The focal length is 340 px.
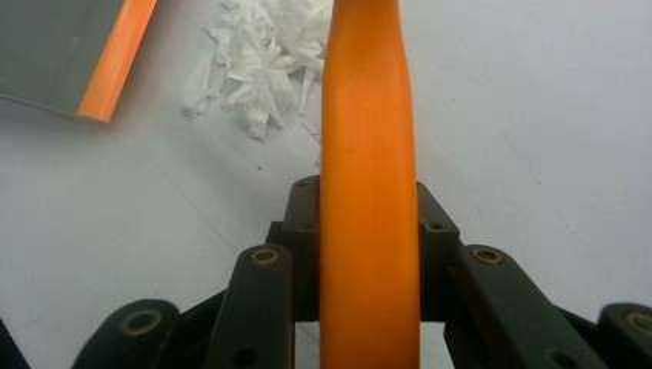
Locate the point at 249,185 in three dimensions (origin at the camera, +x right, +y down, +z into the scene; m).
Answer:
(-0.046, 0.001, 0.205)

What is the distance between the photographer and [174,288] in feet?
0.591

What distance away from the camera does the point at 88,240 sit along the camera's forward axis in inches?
7.46

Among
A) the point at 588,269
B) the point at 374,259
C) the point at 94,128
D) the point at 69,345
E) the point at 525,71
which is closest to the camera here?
the point at 374,259

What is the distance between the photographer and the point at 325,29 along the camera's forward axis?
0.214 meters

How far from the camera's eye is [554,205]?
0.204 meters

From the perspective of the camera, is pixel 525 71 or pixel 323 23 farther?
pixel 525 71

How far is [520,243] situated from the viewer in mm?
194

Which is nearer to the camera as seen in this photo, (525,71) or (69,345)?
(69,345)

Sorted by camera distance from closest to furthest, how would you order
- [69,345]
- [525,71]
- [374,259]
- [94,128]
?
1. [374,259]
2. [69,345]
3. [94,128]
4. [525,71]

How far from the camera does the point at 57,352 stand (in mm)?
167

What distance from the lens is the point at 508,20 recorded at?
0.879 feet

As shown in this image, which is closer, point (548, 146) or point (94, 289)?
point (94, 289)

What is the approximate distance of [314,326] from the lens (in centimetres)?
17.2

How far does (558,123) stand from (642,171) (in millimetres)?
57

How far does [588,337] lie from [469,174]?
0.160m

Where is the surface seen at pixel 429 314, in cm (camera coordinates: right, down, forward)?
(2.5, 3.1, 7.9)

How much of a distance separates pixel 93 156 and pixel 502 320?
24.0 cm

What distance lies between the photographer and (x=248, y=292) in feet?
0.200

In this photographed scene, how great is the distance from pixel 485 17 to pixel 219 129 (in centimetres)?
22.8

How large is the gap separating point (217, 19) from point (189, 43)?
32 mm

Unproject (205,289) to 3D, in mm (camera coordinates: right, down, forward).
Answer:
(-65, 57, 180)

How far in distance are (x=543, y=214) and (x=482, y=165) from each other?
4.6cm
